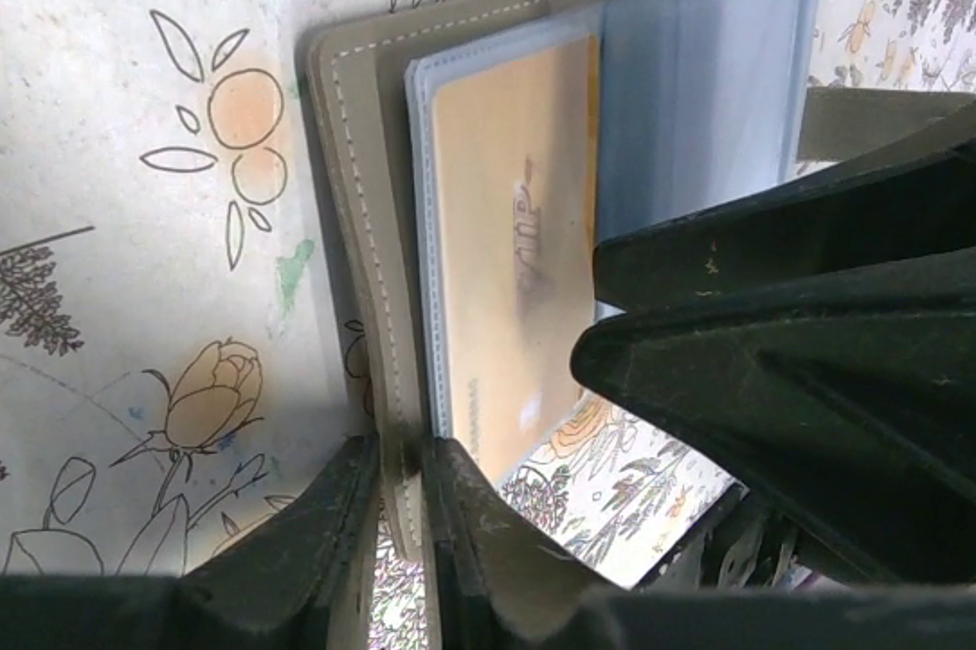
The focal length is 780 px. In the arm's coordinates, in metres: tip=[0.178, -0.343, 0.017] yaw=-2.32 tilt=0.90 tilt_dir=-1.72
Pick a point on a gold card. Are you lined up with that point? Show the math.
Gold card: at (514, 114)
Spot straight below the gripper: (397, 452)
Gap right in the picture ≈ 0.028 m
Gap up in the picture ≈ 0.061 m
Picture right, in the arm's axes = (cos(yaw), sin(yaw)) = (cos(-2.32), sin(-2.32)) = (-0.681, -0.732)
Picture up, in the arm's axes = (-sin(yaw), cos(yaw)) = (0.732, -0.681)
Move = gap right × picture right + gap up × picture up = 0.028 × (-0.681, -0.732) + 0.061 × (0.732, -0.681) = (0.026, -0.062) m
Target = tip + move = (0.178, -0.343) + (0.026, -0.062) = (0.204, -0.405) m
Distance to move = √(0.026² + (-0.062)²) = 0.067 m
Lined up (within 0.02 m)? 0.067 ≥ 0.02, so no
